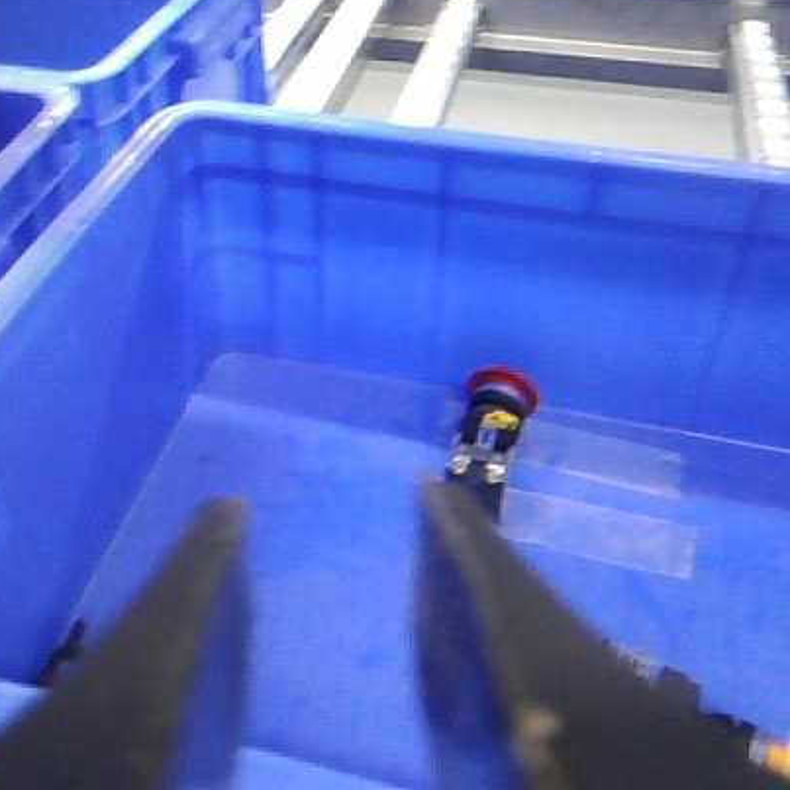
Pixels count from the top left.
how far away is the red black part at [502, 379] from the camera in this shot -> 50.6 cm
